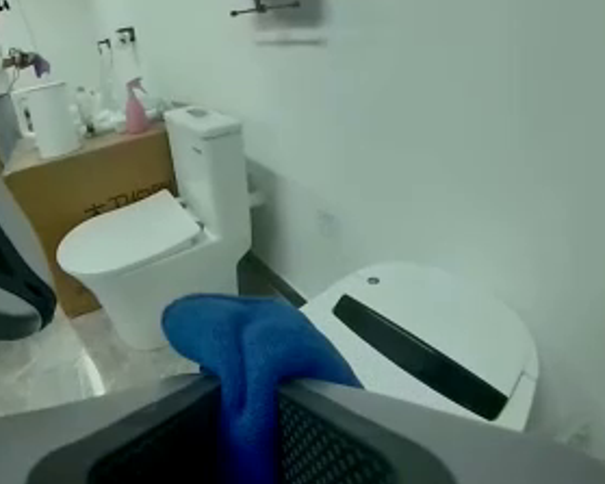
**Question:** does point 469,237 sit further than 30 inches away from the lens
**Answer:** no

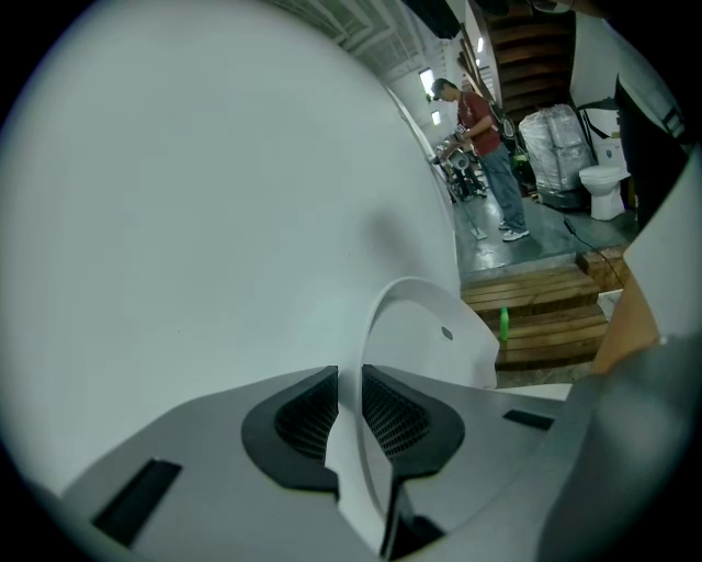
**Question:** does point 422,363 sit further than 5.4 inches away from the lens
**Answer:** yes

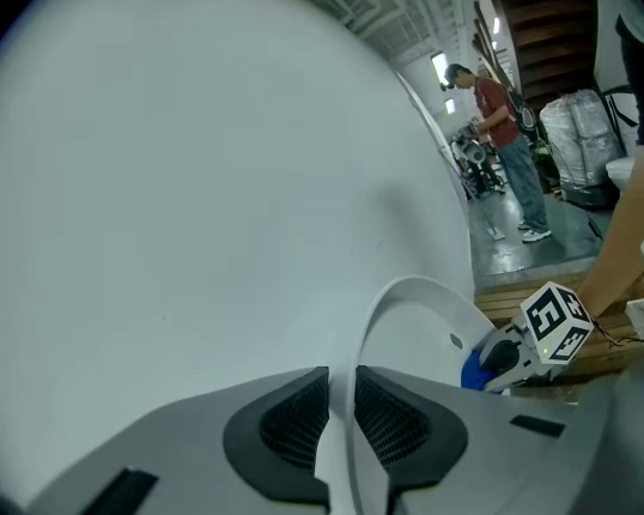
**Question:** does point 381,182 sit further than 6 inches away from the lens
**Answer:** yes

